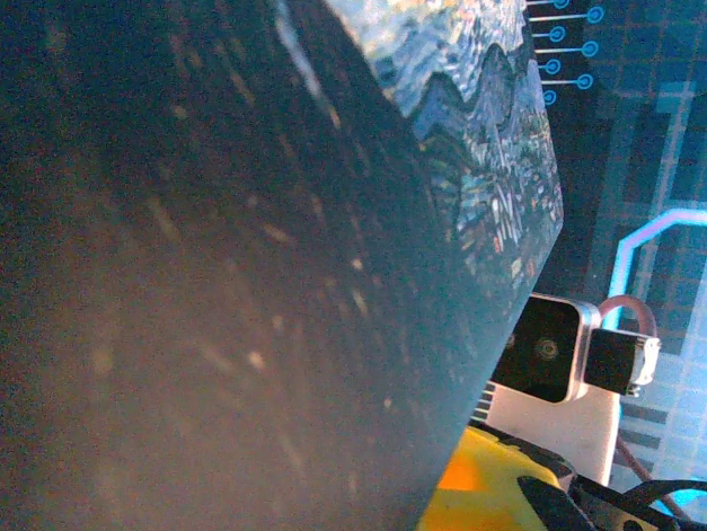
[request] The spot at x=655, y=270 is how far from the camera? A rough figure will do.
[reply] about 0.56 m
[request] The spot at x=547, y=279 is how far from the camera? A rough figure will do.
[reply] about 0.62 m
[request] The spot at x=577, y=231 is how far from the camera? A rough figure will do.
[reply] about 0.59 m
